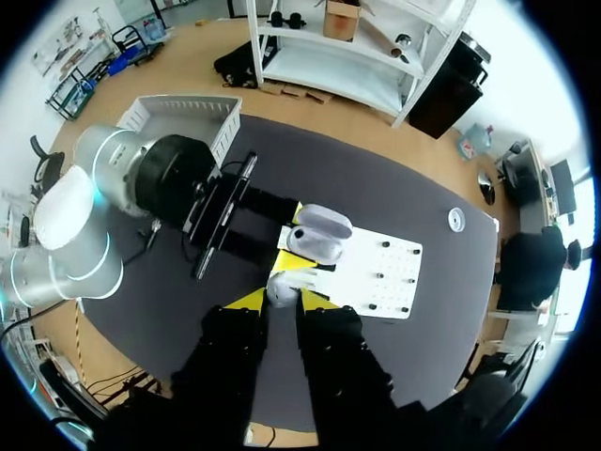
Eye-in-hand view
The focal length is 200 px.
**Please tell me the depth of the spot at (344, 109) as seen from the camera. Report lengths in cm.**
132.2 cm

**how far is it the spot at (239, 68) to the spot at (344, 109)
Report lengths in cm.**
89.1 cm

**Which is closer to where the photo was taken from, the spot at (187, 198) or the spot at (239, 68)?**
the spot at (187, 198)

